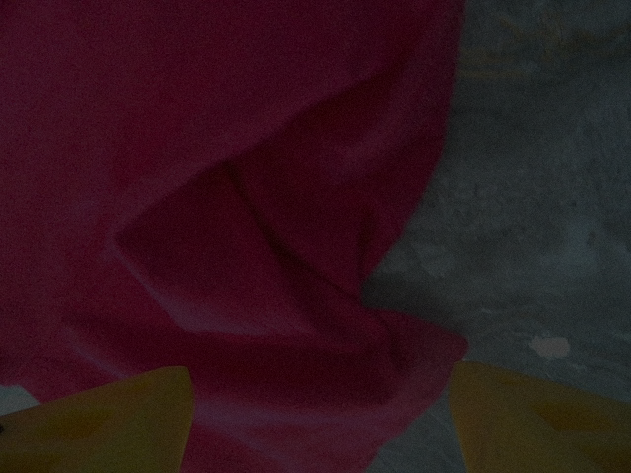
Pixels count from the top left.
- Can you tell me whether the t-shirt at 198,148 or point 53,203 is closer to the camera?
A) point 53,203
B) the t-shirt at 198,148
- B)
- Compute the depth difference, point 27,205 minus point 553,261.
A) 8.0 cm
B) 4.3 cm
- B)
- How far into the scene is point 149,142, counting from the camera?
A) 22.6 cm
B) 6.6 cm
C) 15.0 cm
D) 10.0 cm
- C)
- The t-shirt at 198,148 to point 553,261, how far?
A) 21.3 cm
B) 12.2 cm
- B)
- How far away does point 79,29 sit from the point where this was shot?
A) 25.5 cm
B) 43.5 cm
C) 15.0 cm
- C)
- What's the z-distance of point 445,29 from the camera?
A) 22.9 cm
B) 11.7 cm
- B)
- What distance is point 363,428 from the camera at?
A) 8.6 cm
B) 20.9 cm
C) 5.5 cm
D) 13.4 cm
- D)
